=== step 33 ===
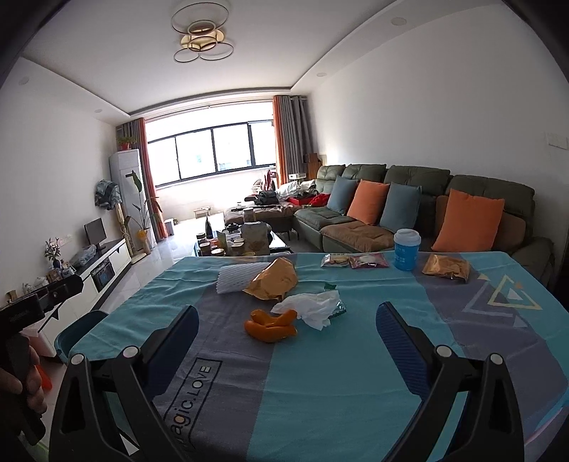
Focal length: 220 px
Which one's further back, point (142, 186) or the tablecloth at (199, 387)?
point (142, 186)
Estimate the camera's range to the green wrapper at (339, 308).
about 0.32 m
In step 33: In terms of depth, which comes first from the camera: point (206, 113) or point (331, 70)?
point (331, 70)
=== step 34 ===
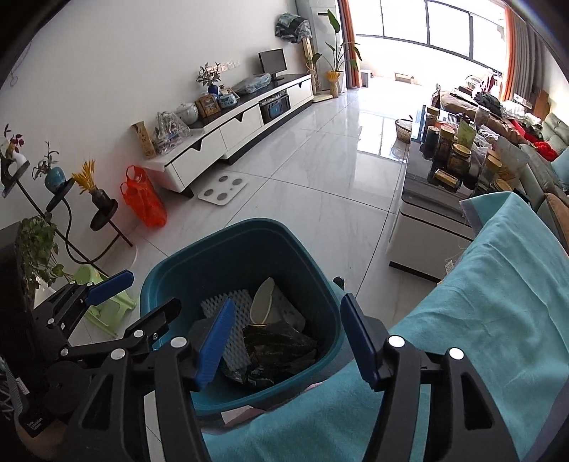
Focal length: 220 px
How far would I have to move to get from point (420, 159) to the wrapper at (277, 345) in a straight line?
about 0.92 m
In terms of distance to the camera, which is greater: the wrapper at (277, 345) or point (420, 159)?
point (420, 159)
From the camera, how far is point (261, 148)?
about 1.73 m
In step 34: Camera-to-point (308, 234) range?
about 1.10 m
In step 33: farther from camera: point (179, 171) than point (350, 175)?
yep
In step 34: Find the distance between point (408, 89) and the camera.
about 2.71 m
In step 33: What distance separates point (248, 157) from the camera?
about 4.94 m
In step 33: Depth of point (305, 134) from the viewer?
about 3.71 m
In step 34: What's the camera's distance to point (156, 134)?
about 1.19 m
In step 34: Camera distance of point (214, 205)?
about 1.34 m
